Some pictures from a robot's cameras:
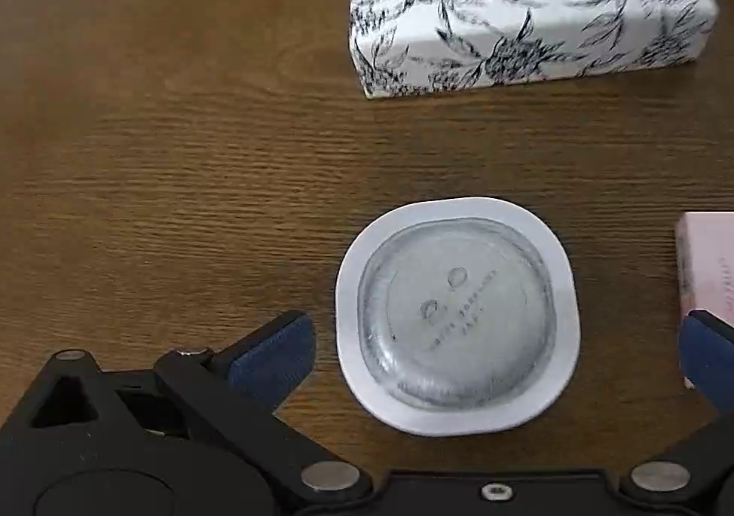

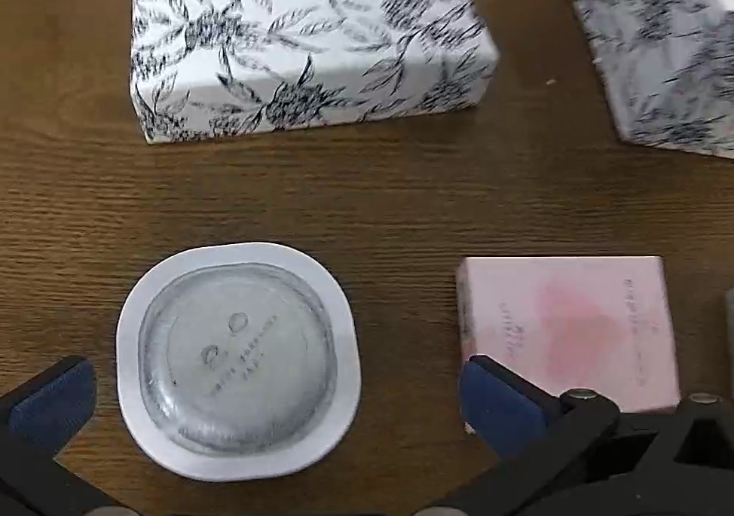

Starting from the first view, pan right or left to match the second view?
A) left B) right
B) right

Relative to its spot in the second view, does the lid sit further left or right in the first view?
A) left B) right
B) right

